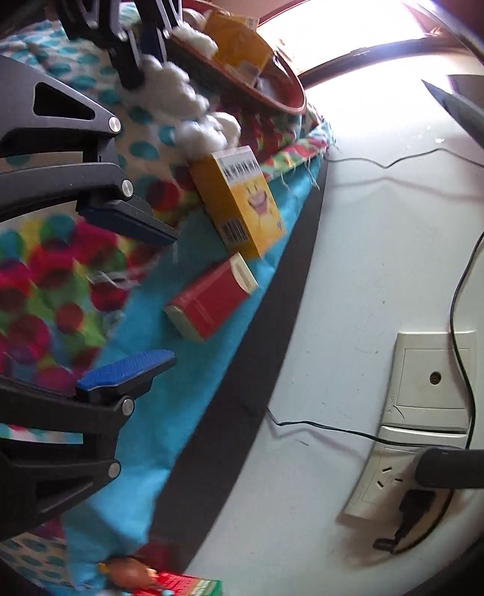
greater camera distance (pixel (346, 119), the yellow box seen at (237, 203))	pixel (346, 119)
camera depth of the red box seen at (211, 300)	14 cm
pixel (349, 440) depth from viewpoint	15 cm
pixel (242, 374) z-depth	20 cm
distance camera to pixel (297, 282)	27 cm
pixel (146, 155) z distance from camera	14 cm
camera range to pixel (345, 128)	44 cm
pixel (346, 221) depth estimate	29 cm
